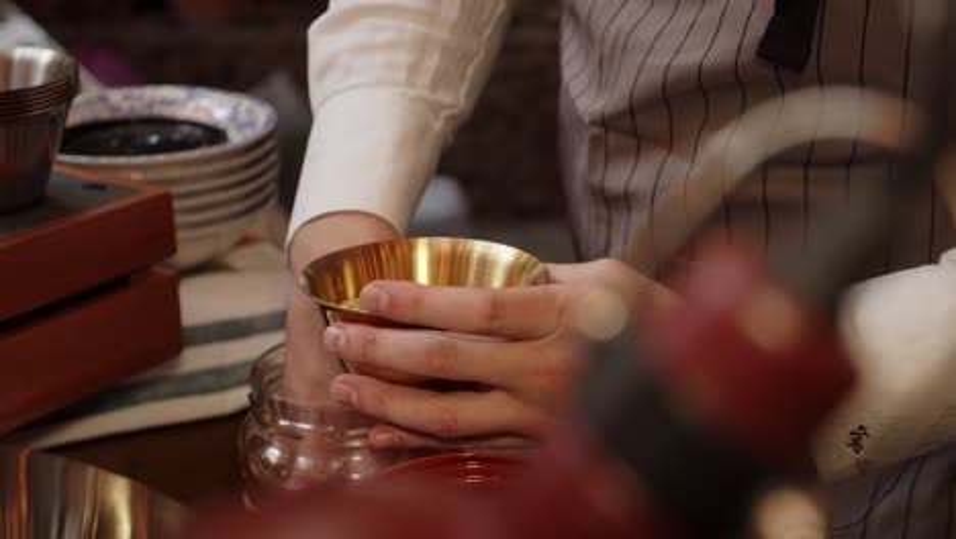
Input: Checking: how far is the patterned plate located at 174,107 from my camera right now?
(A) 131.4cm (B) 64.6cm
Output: (A)
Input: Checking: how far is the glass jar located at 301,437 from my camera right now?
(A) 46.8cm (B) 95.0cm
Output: (B)
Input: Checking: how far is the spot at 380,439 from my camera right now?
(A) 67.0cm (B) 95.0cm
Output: (B)
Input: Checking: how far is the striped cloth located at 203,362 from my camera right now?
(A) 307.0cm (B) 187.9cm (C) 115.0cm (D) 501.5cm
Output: (C)
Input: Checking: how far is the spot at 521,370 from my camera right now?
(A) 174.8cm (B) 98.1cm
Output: (B)
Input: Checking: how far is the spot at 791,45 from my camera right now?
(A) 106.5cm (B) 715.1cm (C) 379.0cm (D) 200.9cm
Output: (A)
